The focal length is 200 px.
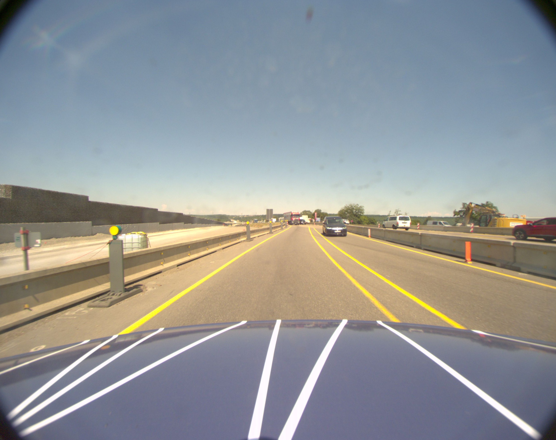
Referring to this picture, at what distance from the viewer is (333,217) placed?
2001 centimetres

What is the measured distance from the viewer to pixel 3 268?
825 centimetres

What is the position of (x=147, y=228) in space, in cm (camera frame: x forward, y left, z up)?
(3716, 2505, -122)

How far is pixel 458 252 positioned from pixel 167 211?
53.7 metres

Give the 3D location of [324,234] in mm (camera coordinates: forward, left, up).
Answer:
(18952, -4421, -1236)

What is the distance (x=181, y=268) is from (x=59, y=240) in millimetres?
20354

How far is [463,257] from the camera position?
7.11 metres

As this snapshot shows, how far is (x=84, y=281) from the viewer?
3.90 m

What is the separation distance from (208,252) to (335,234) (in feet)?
46.8

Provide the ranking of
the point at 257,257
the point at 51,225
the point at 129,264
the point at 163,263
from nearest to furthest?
the point at 129,264 < the point at 163,263 < the point at 257,257 < the point at 51,225

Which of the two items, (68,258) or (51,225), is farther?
(51,225)

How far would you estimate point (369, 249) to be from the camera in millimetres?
10270

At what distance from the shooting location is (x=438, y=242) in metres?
8.37

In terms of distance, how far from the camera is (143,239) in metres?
9.30

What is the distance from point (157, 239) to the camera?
839 inches

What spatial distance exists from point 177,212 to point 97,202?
106 feet

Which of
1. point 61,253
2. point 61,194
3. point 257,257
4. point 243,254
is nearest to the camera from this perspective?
point 257,257

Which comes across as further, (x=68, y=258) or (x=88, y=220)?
(x=88, y=220)

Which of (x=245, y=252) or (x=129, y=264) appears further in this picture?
(x=245, y=252)

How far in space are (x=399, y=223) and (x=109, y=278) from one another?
28.7 meters

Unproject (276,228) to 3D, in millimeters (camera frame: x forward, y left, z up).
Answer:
(28700, 438, -986)

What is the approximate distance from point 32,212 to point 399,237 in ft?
94.5

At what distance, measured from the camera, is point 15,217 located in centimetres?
1548
